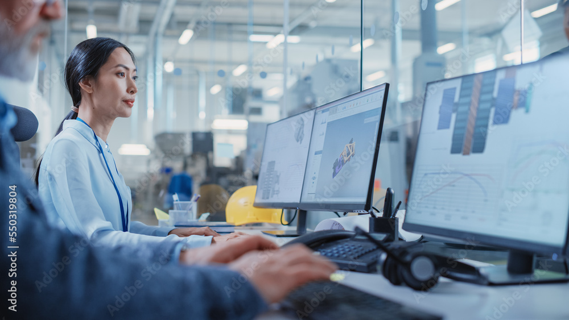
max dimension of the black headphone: 0.2 m
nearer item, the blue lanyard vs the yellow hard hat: the blue lanyard
